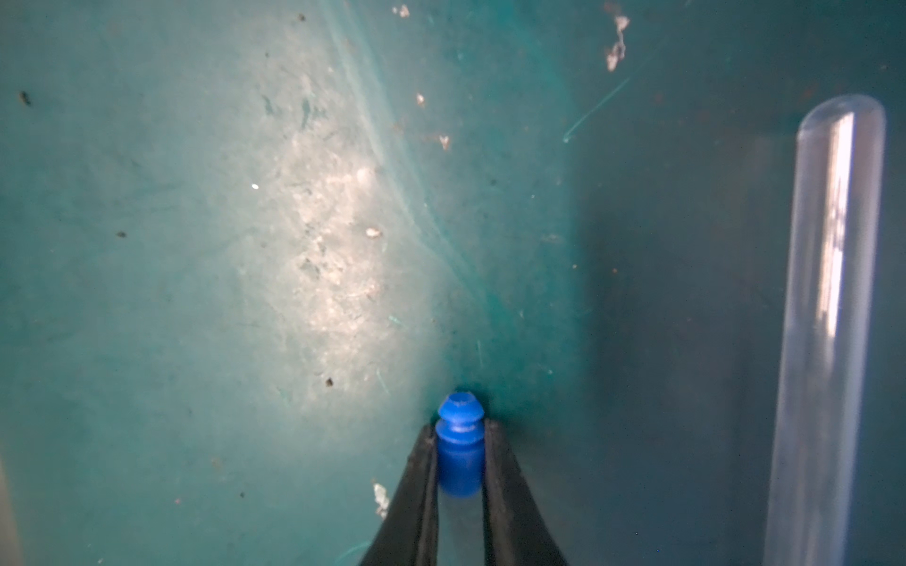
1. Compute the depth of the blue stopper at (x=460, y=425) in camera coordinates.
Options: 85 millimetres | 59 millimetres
85 millimetres
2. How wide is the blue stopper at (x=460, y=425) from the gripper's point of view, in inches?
0.5 inches
